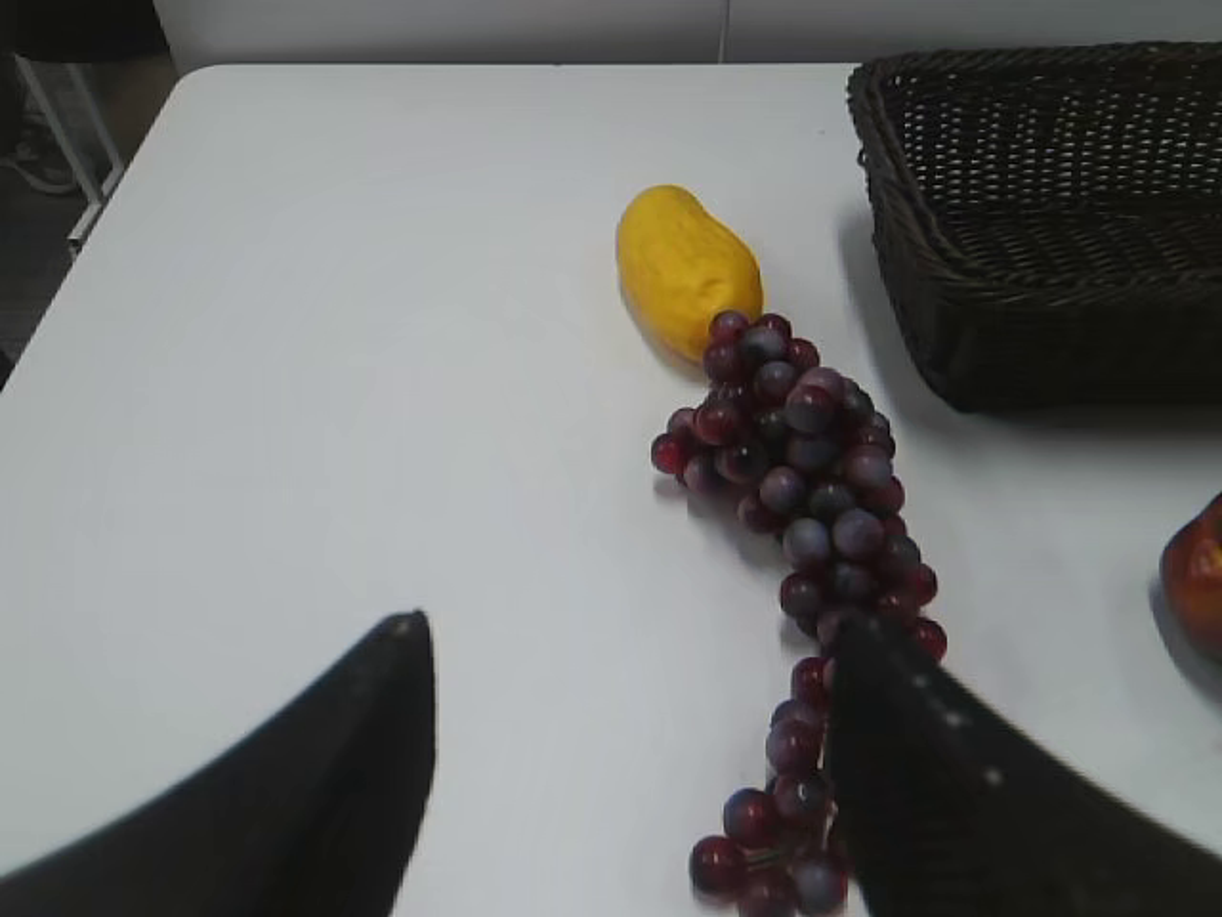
Q1. Wider than 2 inches? I mean the grape seen at (x=860, y=533). True or false?
A1. false

Q2. Please compare the black basket and the apple and say which is nearer to the camera.
A2. apple

